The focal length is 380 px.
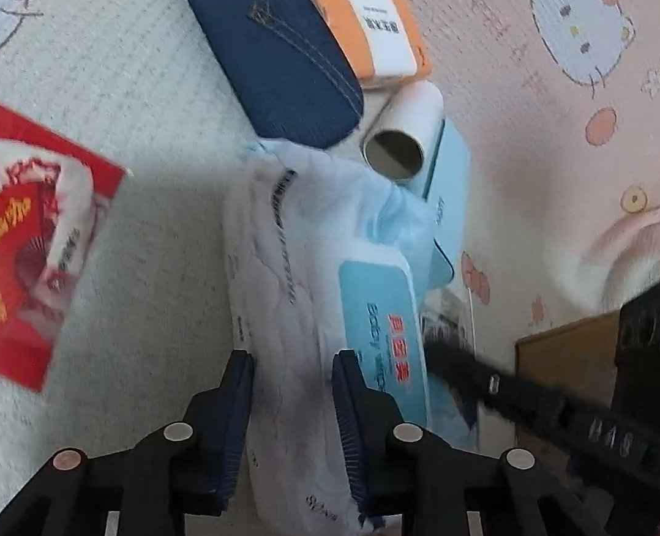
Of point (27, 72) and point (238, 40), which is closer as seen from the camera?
point (27, 72)

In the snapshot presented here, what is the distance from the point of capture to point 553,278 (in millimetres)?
512

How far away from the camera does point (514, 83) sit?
33.6 cm

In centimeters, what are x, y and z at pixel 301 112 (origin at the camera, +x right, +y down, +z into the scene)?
(-1.3, -7.7, 17.5)

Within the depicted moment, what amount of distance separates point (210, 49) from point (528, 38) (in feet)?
1.057

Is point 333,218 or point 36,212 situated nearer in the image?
point 36,212

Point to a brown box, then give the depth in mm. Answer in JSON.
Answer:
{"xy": [569, 366], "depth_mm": 292}

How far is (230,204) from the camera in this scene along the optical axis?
14.5 centimetres

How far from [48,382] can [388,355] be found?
0.123 metres

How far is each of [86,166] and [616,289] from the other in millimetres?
727

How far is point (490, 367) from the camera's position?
0.157 meters

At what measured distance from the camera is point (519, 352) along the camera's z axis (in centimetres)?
34.6

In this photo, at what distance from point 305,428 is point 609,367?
296 millimetres

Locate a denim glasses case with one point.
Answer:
(272, 42)

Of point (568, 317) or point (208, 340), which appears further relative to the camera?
point (568, 317)

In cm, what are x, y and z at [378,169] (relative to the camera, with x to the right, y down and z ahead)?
(3.4, -6.7, 25.2)

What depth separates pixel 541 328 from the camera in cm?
42.8

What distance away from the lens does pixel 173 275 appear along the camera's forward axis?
0.439 ft

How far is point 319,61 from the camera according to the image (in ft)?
0.563
